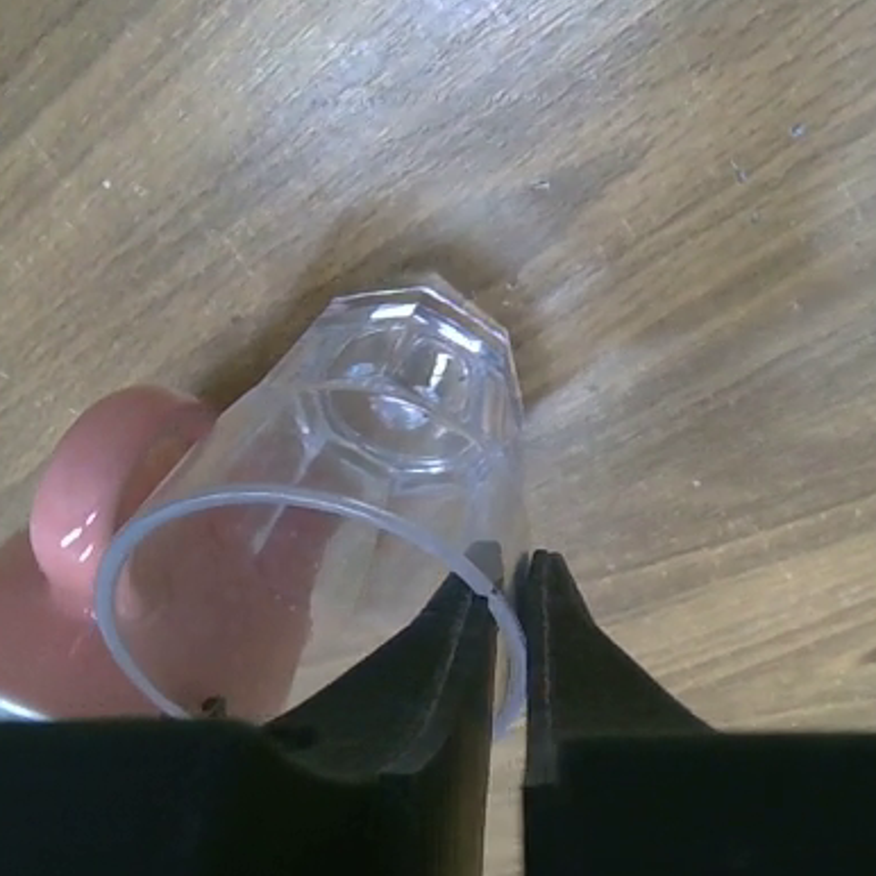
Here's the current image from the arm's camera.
1. Does the point seen at (x=82, y=548) lie left or right of the jaws?
Left
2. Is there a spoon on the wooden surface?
No, there is no spoon on the wooden surface.
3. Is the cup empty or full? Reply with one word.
Empty
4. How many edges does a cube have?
Twelve edges
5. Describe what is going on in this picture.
A hand is holding a clear, see-through cup over a brown wood-grain surface. Two dark gripper jaws reach in from the bottom edge, with the rim of the cup at one of them.
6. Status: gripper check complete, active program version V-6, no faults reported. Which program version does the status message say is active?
The active program version is V-6.
